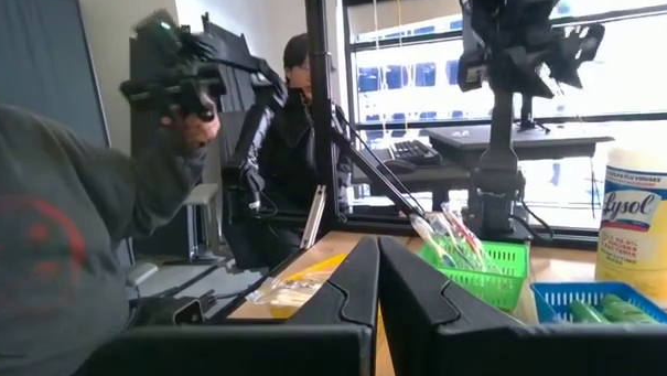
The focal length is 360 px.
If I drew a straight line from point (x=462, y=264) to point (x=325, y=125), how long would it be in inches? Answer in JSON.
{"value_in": 16.0}

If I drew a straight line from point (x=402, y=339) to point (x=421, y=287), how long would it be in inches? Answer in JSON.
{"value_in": 0.5}

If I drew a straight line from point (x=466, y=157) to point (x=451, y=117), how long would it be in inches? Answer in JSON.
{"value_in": 96.5}

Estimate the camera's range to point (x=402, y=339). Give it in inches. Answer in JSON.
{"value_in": 3.0}

